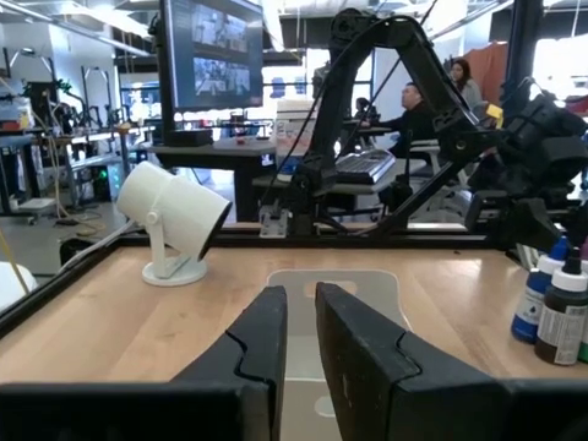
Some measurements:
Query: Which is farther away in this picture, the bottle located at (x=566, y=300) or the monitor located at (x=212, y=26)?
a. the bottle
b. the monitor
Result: b
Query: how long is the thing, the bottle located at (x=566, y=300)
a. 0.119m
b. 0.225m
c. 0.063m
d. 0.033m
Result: a
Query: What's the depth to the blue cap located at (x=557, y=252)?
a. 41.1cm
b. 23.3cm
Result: a
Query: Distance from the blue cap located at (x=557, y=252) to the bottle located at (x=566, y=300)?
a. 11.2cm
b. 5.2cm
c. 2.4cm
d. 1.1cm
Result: b
